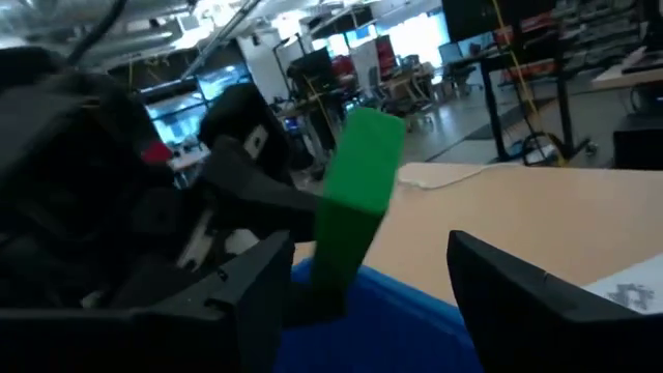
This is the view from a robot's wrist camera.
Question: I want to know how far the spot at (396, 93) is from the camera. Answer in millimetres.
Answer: 5413 mm

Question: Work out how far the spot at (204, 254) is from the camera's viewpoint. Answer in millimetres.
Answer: 168 mm

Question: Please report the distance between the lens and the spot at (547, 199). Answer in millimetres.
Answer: 800 mm

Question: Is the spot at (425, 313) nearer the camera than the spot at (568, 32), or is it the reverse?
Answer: the spot at (425, 313)

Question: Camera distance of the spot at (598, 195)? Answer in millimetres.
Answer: 747 mm

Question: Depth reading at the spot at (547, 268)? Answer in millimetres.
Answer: 582 mm

